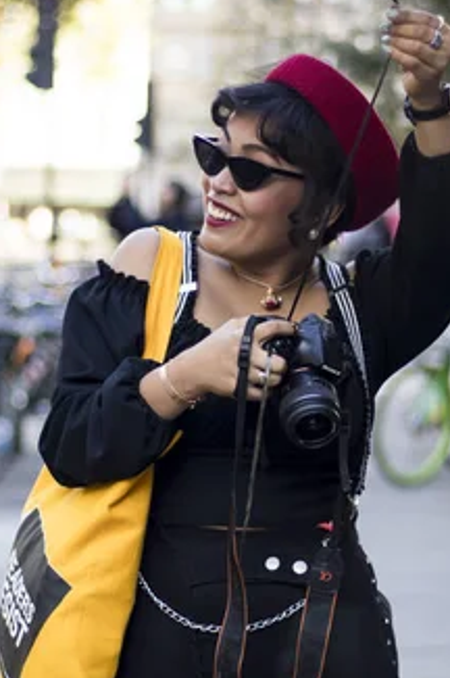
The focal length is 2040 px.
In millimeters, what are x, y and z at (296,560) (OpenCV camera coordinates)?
(104, 320, 2948)

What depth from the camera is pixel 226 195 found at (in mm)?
2993

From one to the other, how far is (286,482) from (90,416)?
31 centimetres

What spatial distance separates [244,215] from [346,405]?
315mm

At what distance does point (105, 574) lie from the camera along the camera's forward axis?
2884mm

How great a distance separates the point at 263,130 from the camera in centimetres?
298

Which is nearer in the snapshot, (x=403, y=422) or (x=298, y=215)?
(x=298, y=215)

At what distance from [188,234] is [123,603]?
604 millimetres

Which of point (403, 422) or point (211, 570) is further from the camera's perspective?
point (403, 422)

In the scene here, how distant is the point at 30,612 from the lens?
9.61ft

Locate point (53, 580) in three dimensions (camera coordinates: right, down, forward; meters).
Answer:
(-0.25, 0.35, 2.91)

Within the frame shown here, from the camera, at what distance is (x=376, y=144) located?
3.05 m

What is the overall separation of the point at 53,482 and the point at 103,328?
0.24 m

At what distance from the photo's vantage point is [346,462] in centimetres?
294

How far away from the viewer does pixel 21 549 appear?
3006 millimetres

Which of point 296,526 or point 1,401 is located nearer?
point 296,526

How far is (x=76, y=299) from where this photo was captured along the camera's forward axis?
304cm

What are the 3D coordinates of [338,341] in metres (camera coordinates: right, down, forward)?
(0.16, 0.00, 2.90)

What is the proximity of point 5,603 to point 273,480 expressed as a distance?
0.45m

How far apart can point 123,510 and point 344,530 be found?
33 cm

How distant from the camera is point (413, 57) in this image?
280cm
